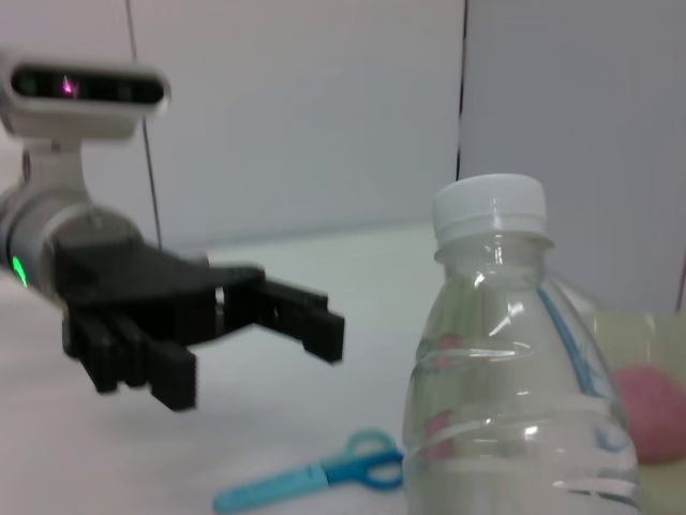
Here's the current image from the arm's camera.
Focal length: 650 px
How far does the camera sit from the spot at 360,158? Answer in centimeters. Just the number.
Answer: 84.3
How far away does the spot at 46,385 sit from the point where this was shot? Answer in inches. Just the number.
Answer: 20.7
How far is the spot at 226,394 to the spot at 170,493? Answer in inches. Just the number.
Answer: 4.4
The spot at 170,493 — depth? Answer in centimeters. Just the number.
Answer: 40.4
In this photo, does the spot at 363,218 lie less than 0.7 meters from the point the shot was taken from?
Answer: no
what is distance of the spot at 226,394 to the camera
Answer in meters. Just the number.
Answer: 0.507
